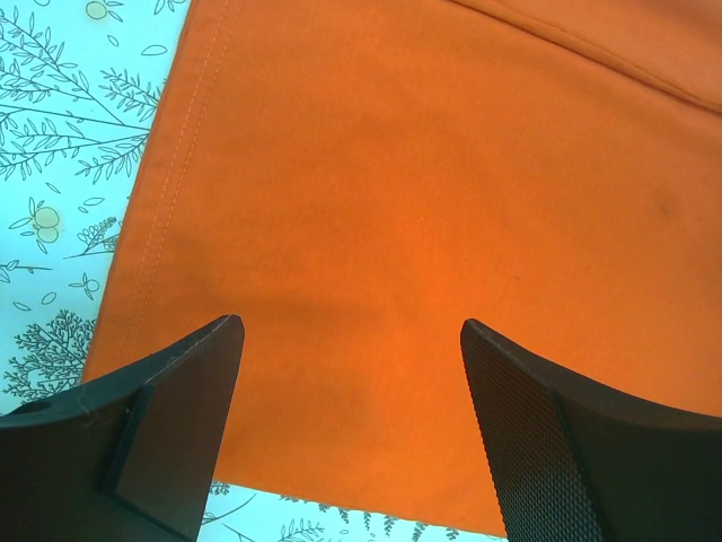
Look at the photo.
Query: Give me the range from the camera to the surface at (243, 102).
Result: The distance between the lens and the surface at (243, 102) is 213 millimetres.
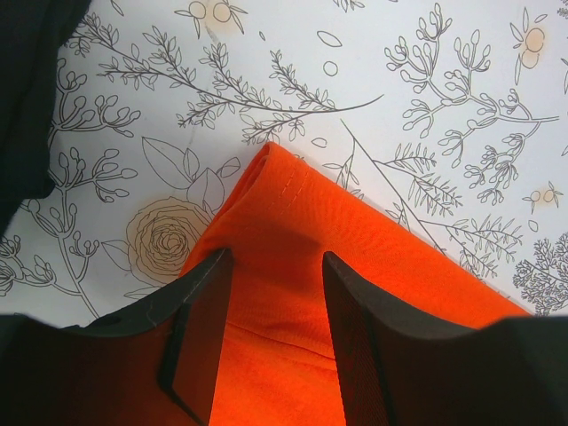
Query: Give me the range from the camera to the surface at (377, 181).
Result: The distance between the lens and the surface at (377, 181) is 160 millimetres.
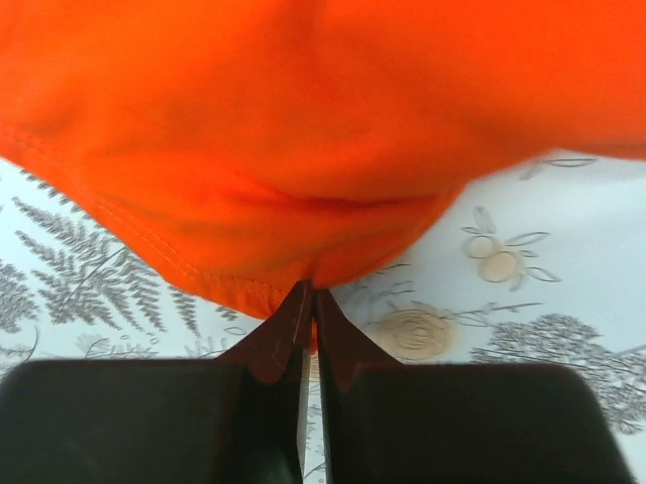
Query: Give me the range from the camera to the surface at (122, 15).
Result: The distance between the lens and the surface at (122, 15) is 113 millimetres.
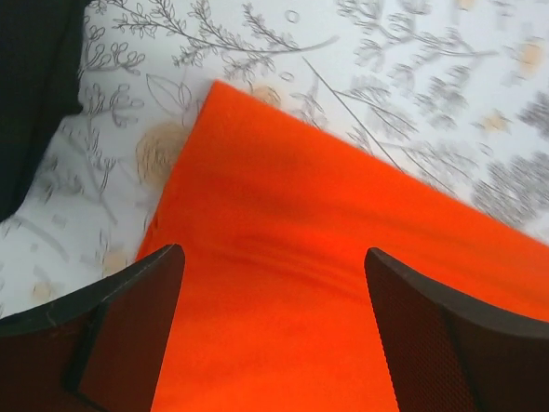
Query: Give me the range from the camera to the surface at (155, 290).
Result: The distance between the lens and the surface at (155, 290) is 118 millimetres.
